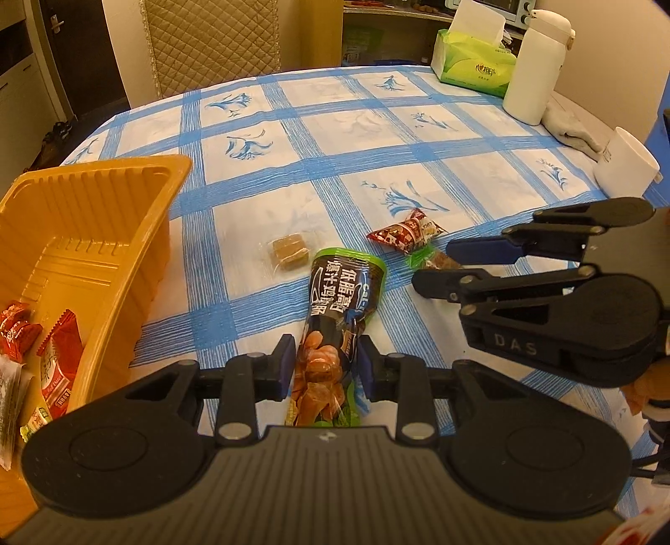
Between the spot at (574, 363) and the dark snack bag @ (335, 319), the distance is 11.0 centimeters.
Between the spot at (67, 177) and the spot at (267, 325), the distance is 19.5 centimeters.
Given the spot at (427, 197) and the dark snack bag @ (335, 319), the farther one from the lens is the spot at (427, 197).
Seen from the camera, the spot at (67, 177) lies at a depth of 17.1 centimeters.
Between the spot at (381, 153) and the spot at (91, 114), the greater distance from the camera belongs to the spot at (91, 114).
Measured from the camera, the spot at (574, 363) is 7.9 centimeters away.
